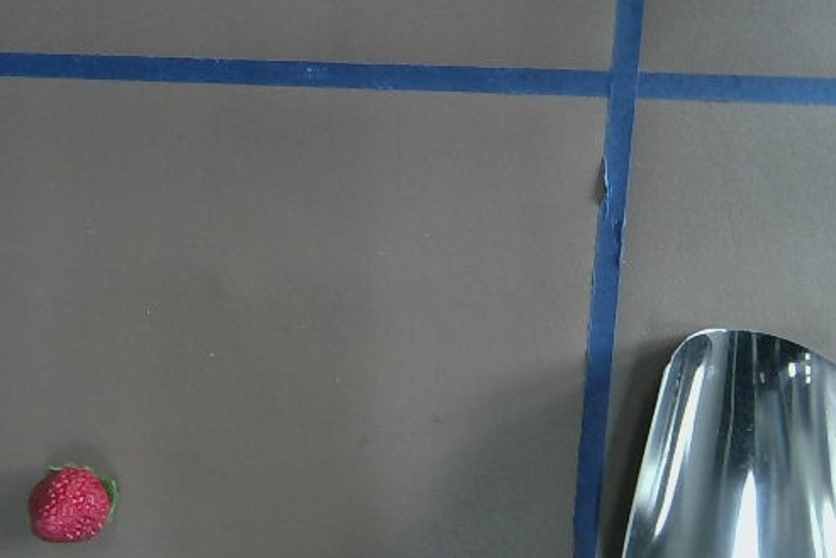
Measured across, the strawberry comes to 33 millimeters.
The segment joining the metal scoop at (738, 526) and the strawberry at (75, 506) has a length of 257 millimeters.
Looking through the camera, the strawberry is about 317 millimeters away.
